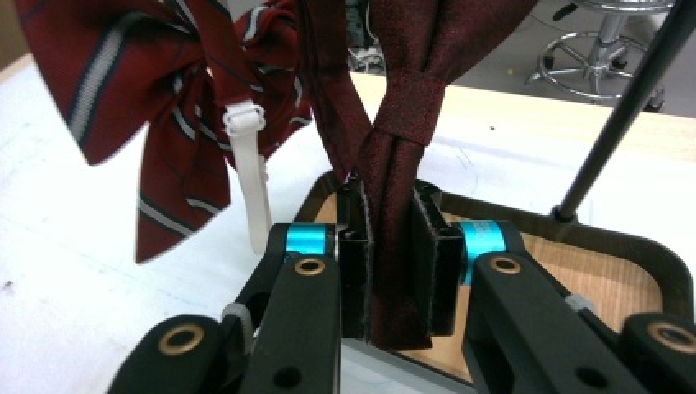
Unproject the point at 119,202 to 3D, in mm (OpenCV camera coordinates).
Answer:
(-191, 6, 296)

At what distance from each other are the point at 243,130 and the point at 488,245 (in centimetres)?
10.3

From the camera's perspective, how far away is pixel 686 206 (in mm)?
216

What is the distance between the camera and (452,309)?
7.9 centimetres

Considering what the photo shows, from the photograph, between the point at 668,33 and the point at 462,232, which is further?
the point at 668,33

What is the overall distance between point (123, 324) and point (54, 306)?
0.060m

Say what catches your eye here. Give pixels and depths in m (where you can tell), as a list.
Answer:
- dark red necktie (394,247): 0.092 m
- black slanted rack leg (622,105): 0.129 m
- striped red bow tie (138,91)

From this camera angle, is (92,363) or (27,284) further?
(27,284)

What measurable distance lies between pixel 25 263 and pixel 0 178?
12.9cm

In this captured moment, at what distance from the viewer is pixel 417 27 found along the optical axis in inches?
3.52

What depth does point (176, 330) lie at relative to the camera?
5.6 centimetres

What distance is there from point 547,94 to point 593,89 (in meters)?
0.128

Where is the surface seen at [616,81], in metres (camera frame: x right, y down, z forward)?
(0.854, -0.366, 1.126)

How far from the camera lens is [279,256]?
0.081 m

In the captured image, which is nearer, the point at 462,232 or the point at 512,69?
the point at 462,232

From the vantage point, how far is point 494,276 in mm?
66

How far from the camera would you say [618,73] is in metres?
1.093

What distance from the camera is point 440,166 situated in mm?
264
